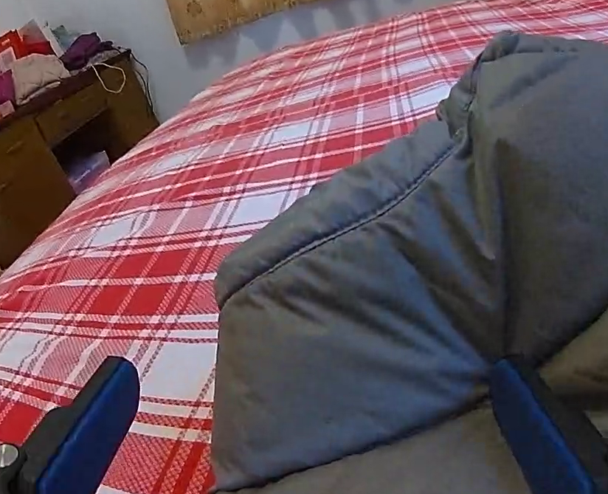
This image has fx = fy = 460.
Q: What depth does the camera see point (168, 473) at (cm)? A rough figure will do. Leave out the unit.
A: 18
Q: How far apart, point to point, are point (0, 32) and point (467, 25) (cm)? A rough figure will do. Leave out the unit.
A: 218
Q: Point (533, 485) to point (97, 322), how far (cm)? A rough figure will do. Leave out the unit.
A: 29
